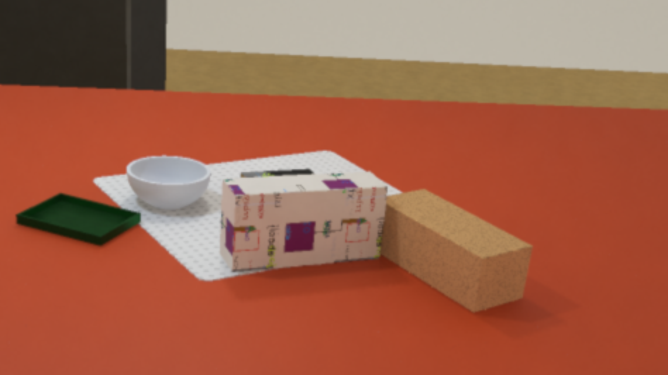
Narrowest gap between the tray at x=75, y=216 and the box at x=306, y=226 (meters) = 0.107
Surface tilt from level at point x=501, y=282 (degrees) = 90
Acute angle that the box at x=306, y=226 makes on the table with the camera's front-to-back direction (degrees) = 66
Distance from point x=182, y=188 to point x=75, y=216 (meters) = 0.116
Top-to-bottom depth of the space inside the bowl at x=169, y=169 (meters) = 0.034
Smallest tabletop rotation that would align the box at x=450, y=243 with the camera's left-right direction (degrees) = 54
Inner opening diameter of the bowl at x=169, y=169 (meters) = 0.084
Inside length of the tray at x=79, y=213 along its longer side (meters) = 0.096
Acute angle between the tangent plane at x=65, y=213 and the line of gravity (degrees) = 90
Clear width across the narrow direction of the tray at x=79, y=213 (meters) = 0.070
